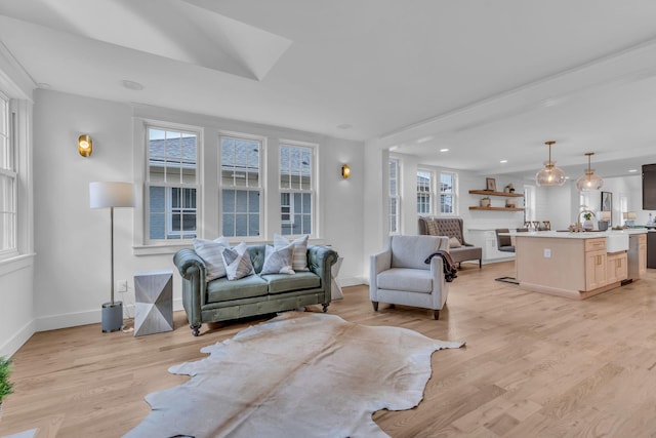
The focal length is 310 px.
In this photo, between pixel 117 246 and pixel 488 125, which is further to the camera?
pixel 488 125

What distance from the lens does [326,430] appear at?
1.63m

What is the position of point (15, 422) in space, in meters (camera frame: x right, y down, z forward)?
(-1.76, 1.15, 1.77)

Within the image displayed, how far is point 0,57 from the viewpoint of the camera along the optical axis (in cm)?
242

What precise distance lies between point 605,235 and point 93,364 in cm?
646

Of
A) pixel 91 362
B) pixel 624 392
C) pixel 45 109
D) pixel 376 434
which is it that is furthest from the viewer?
pixel 45 109

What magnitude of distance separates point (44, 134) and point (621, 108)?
6.39 meters

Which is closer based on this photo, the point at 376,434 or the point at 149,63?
the point at 376,434

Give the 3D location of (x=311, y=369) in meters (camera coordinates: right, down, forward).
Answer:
(-0.12, 1.09, 2.26)

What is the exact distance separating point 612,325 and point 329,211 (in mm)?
3650

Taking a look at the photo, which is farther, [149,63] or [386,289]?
[386,289]

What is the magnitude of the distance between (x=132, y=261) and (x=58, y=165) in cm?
123

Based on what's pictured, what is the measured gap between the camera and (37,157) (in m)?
3.17

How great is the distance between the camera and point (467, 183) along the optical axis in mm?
7961

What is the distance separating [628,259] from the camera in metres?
5.41

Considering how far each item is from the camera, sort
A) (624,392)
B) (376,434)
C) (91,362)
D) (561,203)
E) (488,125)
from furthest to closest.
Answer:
1. (561,203)
2. (488,125)
3. (91,362)
4. (624,392)
5. (376,434)

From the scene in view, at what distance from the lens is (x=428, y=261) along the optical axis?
369 centimetres

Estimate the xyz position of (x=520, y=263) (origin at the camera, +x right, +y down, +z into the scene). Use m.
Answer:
(3.10, 0.71, 5.05)

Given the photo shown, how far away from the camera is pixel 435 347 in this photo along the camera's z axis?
269cm

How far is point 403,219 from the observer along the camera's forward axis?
6.28 m

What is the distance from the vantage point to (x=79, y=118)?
3354 mm

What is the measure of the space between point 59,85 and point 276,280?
2.90 metres

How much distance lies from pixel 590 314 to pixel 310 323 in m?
3.29
